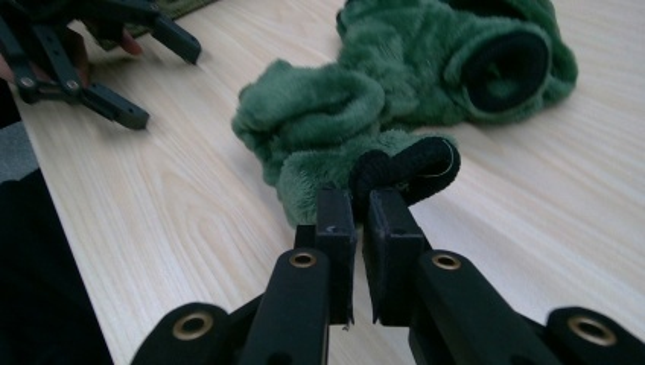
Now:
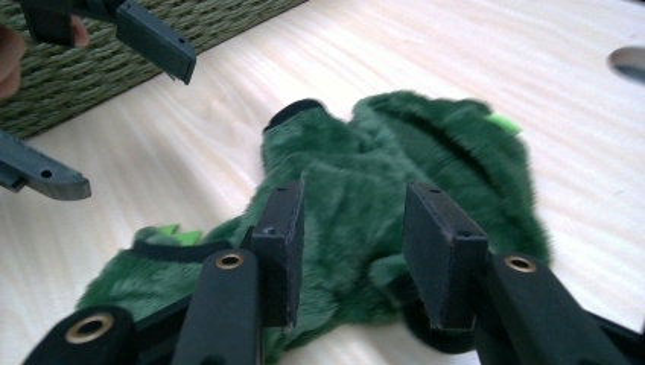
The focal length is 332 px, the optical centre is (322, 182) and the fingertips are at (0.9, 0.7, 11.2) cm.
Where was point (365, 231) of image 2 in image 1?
[444, 36]
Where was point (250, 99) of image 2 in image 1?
[311, 6]
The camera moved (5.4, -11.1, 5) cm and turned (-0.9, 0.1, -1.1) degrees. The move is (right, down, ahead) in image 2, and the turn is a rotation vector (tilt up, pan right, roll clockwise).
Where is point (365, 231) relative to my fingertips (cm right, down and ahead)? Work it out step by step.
Same point in image 1: (444, 36)
Lens distortion: small
With the camera's turn undone = (444, 36) rotated by (0.9, -0.1, 1.1) degrees = (447, 32)
Parallax in y = 32 - 231 = -199 px
Pixels from centre = 32 - 182 = -150 px
Depth = (focal length * move down - pixels from centre * move ahead) / parallax = (332 * (-11.1) - (-150) * 5) / (-199) = (-3685.2 - (-750)) / (-199) = -2935.2 / (-199) = 14.7 cm
Right of the camera = (x - centre x) * depth / focal length = (365 - 322) * 14.7 / 332 = 1.9 cm
Down from the camera = (y - centre y) * depth / focal length = (231 - 182) * 14.7 / 332 = 2.2 cm
Offset = (right, down, depth) - fingertips = (1.9, 2.2, 14.7) - (0.9, 0.7, 11.2) = (1.0, 1.5, 3.5) cm
Is that point where the fingertips would close? no
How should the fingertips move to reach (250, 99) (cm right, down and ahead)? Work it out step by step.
Same point in image 1: (311, 6)
Lens distortion: small
With the camera's turn undone = (311, 6) rotated by (0.9, -0.1, 1.1) degrees = (314, -1)
Parallax in y = -1 - 99 = -100 px
Pixels from centre = -1 - 182 = -183 px
Depth = (focal length * move down - pixels from centre * move ahead) / parallax = (332 * (-11.1) - (-183) * 5) / (-100) = (-3685.2 - (-915)) / (-100) = -2770.2 / (-100) = 27.7 cm
Right of the camera = (x - centre x) * depth / focal length = (250 - 322) * 27.7 / 332 = -6.0 cm
Down from the camera = (y - centre y) * depth / focal length = (99 - 182) * 27.7 / 332 = -6.9 cm
Offset = (right, down, depth) - fingertips = (-6.0, -6.9, 27.7) - (0.9, 0.7, 11.2) = (-6.9, -7.6, 16.5) cm
Is that point where the fingertips would close? no
